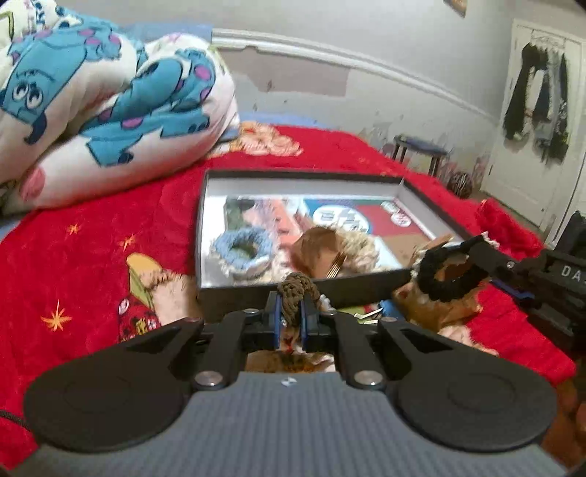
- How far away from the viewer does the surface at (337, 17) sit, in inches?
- About 41.2 inches.
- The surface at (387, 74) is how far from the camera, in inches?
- Roughly 52.4 inches.
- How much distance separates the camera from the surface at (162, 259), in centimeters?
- It's about 25.2 centimeters away.
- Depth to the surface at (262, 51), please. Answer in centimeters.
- 103.3 centimeters.
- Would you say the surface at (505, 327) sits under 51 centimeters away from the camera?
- Yes.
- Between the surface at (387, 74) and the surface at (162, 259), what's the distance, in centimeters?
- Estimated: 160.4 centimeters.
